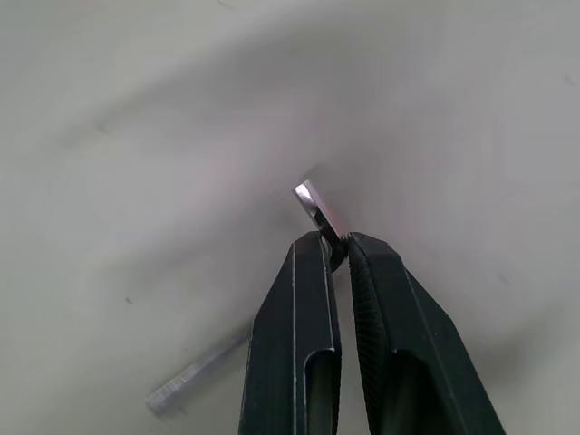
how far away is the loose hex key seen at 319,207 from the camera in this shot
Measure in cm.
10.0cm.
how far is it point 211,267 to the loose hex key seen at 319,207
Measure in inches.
1.3in.
